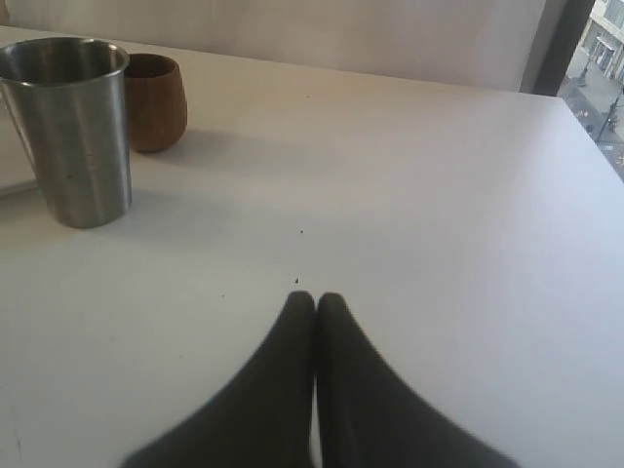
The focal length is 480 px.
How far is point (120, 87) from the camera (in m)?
0.322
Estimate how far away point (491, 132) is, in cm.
56.9
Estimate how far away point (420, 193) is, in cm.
44.5
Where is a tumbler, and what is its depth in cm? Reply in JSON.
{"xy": [70, 127], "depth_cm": 30.6}
